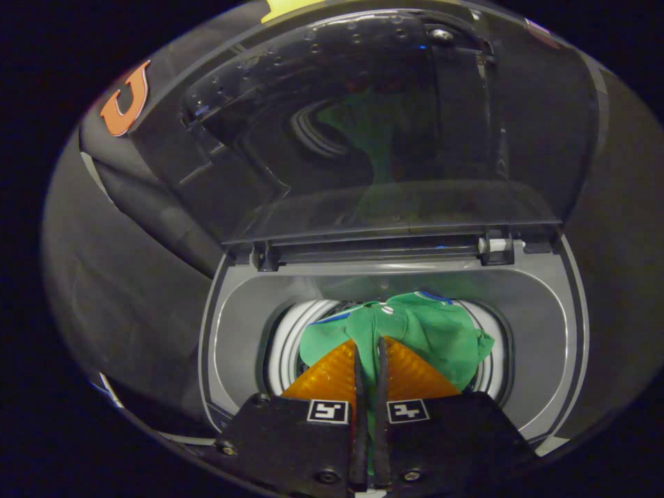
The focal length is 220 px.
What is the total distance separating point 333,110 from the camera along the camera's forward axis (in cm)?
12.0

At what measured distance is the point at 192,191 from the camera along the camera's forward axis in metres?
0.204

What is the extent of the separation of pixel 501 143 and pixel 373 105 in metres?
0.095

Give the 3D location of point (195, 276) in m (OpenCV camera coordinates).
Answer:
(-0.622, 0.133, 0.850)

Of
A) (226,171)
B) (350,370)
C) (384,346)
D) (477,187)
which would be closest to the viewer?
(350,370)

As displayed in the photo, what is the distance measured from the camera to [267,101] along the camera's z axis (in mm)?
117

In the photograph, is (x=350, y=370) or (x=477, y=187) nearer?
(x=350, y=370)

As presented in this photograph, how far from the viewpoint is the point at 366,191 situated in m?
0.172

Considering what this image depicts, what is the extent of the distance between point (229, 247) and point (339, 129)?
216 millimetres

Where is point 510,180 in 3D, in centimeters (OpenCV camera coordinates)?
(13.6, -6.4, 12.5)

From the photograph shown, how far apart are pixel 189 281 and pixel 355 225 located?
0.936 m

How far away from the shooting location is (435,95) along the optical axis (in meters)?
0.094

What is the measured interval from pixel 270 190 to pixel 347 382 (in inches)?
7.06

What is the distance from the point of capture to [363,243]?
216mm

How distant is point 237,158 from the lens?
16.4cm

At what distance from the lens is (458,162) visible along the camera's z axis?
130 millimetres

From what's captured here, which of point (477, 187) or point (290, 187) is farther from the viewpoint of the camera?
point (290, 187)

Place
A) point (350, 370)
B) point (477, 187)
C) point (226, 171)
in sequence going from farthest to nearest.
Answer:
point (226, 171)
point (477, 187)
point (350, 370)

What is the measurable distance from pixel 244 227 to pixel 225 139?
12.0 centimetres

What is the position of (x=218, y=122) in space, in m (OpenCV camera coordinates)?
(-0.099, -0.115, 0.132)

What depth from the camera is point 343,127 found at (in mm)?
130

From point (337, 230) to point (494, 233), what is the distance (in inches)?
5.94

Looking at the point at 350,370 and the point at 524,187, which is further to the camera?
the point at 524,187
